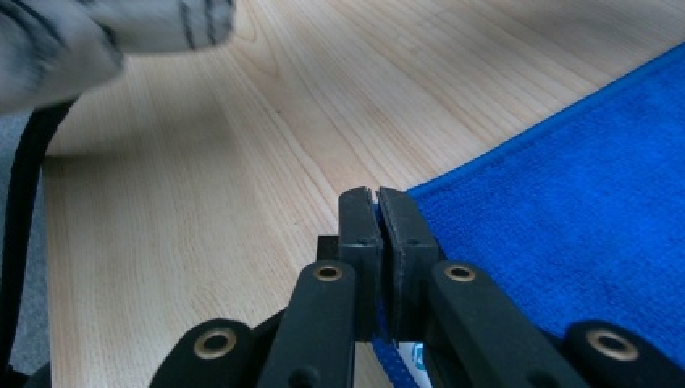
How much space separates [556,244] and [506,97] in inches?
2.97

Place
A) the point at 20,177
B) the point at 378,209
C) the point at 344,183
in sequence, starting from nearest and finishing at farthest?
1. the point at 378,209
2. the point at 344,183
3. the point at 20,177

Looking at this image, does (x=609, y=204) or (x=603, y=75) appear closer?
(x=609, y=204)

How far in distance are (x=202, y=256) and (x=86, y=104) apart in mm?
135

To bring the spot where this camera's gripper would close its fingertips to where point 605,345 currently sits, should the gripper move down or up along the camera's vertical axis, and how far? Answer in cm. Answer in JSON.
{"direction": "down", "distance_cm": 1.7}

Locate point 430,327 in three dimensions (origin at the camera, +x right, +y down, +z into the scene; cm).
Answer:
(1.8, 2.7, 7.1)

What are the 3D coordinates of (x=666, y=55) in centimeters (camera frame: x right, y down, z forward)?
(15.5, -6.6, 16.7)

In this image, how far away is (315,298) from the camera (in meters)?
0.06

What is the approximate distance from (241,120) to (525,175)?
134 millimetres

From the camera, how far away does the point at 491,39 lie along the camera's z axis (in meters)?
0.19

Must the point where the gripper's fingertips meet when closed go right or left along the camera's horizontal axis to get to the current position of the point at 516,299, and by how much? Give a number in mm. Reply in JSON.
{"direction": "right", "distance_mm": 46}

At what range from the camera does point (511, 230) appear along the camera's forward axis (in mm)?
130

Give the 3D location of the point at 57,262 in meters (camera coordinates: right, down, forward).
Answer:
(-0.119, 0.029, 0.146)

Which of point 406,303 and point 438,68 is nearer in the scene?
point 406,303

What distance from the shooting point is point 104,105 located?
0.20 m

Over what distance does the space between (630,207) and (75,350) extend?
0.686ft

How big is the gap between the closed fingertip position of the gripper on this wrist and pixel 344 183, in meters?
0.04

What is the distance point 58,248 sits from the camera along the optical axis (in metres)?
0.15

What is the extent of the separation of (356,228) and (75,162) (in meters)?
0.17

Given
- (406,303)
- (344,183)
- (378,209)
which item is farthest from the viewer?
(344,183)

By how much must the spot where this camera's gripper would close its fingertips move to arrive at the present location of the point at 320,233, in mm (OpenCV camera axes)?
(-17, 9, 26)

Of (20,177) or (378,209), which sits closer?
(378,209)

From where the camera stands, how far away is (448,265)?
0.236 feet

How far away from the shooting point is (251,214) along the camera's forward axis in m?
0.15

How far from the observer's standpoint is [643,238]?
0.12 m

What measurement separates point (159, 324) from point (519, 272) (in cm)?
13.0

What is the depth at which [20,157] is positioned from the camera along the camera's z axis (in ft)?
0.57
